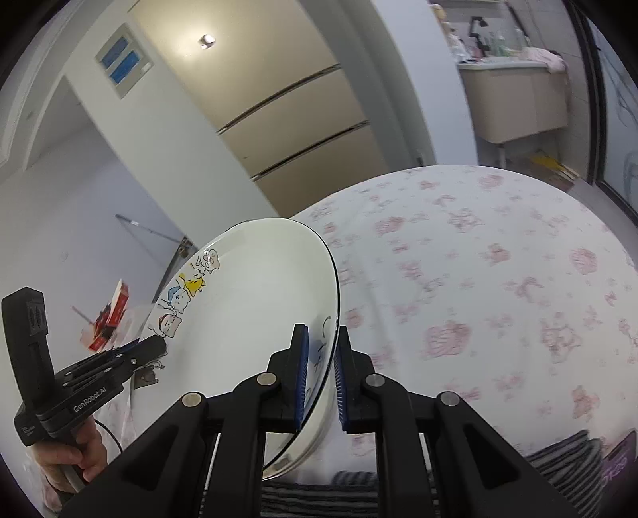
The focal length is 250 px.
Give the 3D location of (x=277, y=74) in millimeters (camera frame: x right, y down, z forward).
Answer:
(-142, -669, 638)

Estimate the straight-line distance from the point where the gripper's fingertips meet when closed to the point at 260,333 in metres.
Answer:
0.06

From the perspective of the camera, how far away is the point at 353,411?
66 millimetres

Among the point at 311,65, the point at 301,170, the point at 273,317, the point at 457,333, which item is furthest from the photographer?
the point at 301,170

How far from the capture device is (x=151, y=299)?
2350 mm

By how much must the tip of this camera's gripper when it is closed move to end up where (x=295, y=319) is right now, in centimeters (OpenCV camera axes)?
(-1.6, -0.4, 2.3)

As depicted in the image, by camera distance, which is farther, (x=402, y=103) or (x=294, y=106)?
(x=402, y=103)

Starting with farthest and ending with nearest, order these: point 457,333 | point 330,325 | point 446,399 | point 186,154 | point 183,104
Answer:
1. point 186,154
2. point 183,104
3. point 457,333
4. point 330,325
5. point 446,399

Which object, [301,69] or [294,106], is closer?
[301,69]

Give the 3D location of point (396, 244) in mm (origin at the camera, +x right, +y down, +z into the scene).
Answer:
(104, -32, 320)

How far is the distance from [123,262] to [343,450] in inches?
115.50

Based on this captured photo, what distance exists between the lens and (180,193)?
1445mm

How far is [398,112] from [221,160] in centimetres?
108.8

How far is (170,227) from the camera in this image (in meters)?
2.91

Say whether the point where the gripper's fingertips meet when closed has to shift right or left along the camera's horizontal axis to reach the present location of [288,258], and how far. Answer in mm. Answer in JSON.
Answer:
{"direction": "left", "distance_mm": 23}

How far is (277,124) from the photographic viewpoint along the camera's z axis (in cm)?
77.5

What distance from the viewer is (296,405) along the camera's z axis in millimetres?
69

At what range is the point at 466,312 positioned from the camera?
0.695 ft

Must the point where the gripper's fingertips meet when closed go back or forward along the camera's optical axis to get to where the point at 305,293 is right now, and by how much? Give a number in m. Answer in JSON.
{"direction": "forward", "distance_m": 0.025}

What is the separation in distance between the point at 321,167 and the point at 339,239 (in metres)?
0.63

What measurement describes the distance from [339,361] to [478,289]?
0.681ft

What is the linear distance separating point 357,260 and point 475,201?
0.20 metres

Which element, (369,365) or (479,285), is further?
(479,285)

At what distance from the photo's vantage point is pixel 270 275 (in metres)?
0.18

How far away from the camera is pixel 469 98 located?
30.45 inches

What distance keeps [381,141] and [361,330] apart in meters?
1.39

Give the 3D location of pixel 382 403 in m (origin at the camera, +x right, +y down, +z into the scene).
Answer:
(0.019, 0.041, 0.065)
